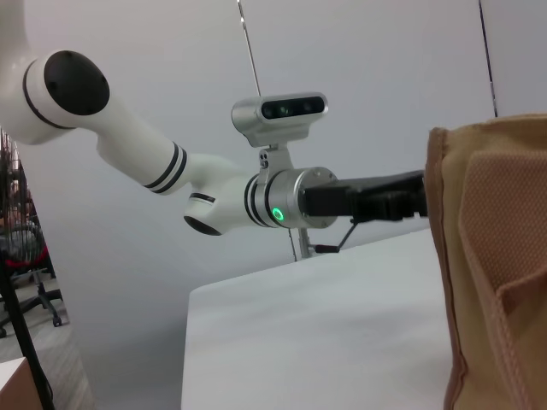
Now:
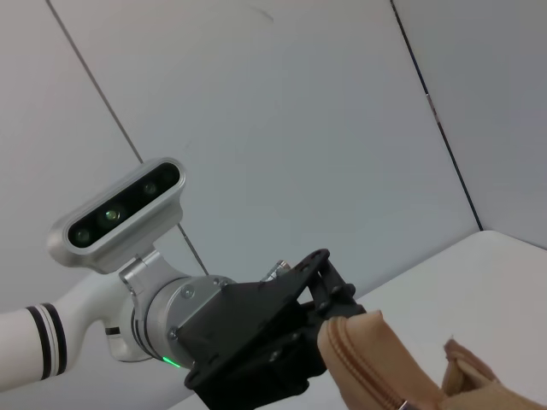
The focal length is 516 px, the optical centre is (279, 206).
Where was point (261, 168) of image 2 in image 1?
[344, 104]
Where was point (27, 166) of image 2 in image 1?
[169, 47]
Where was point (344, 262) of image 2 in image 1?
hidden
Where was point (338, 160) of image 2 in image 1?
[408, 115]
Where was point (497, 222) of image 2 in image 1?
hidden
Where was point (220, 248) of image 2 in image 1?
[294, 161]
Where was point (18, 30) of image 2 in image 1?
out of view
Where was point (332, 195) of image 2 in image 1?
[395, 143]
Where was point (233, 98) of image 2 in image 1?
[339, 40]
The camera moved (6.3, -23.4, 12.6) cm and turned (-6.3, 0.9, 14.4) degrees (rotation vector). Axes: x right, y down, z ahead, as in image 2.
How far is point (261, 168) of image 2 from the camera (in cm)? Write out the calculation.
Match in image 1: (344, 104)
Lens distortion: small
With the camera's turn undone = (344, 104) rotated by (6.3, -0.9, -14.4) degrees = (302, 32)
Shift in y = 32 - 168 = -136 px
Pixels from centre = 32 - 206 = -174 px
Depth = (focal length * move down - pixels from centre * move ahead) / shift = (516 * (-23.4) - (-174) * 12.6) / (-136) = (-12074.4 - (-2192.4)) / (-136) = -9882 / (-136) = 72.7 cm
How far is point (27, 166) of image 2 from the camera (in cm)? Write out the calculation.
Match in image 1: (169, 47)
Lens distortion: small
With the camera's turn undone = (169, 47) rotated by (6.3, -0.9, -14.4) degrees = (111, 18)
Shift in y = 18 - 166 = -148 px
Pixels from centre = 18 - 206 = -188 px
Depth = (focal length * move down - pixels from centre * move ahead) / shift = (516 * (-23.4) - (-188) * 12.6) / (-148) = (-12074.4 - (-2368.8)) / (-148) = -9705.6 / (-148) = 65.6 cm
